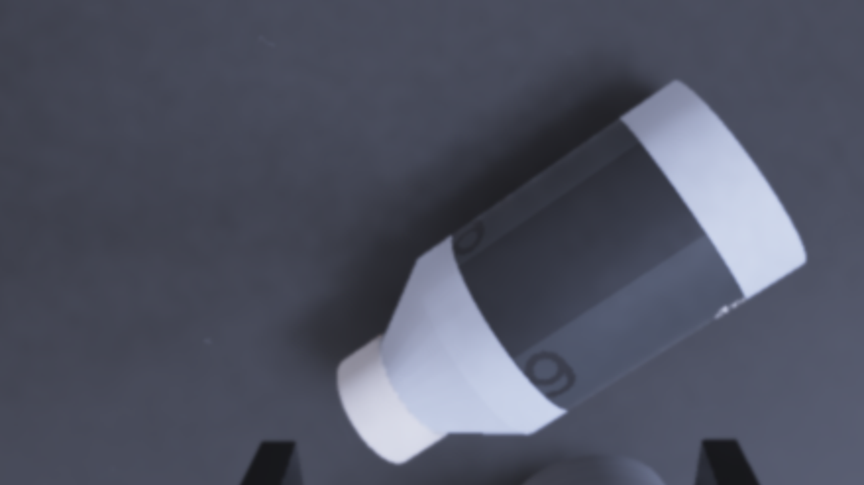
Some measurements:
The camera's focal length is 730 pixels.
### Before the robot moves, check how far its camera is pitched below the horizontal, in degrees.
62

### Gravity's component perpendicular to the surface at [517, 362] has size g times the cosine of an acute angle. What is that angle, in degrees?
14

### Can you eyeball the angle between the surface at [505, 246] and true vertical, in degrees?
24

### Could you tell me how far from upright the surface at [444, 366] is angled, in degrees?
47

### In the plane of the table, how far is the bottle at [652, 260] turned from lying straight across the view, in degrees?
37

